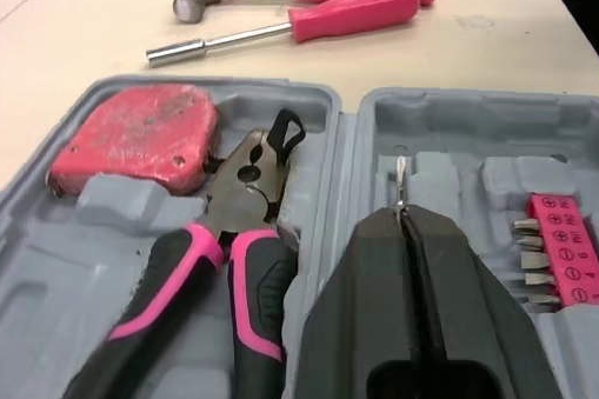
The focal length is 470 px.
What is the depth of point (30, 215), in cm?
18.0
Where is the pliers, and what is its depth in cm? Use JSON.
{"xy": [245, 190], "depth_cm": 17.8}
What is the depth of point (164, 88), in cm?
21.5
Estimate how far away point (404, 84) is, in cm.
26.3
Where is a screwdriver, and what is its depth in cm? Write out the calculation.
Pixel: (377, 10)
Endpoints: (146, 55), (419, 1)
Span in the image = sqrt((419 - 146)**2 + (55 - 1)**2) = 278 px
Actual span ~ 17.6 cm
Distance from the camera = focal length * actual span / span in the image = 470 * 17.6 / 278 = 29.8 cm
